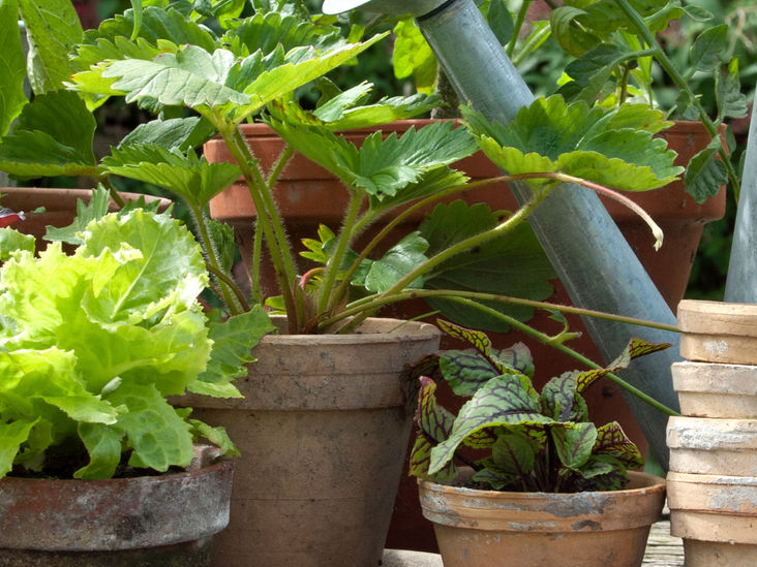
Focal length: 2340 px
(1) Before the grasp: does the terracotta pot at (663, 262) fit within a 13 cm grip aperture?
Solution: No.
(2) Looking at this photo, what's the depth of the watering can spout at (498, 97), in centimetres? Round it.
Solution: Roughly 123 cm from the viewpoint.
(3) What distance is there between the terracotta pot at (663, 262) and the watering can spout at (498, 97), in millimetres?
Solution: Somewhere around 205 mm.
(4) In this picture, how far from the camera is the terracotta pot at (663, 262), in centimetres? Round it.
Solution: The camera is 139 cm from the terracotta pot at (663, 262).
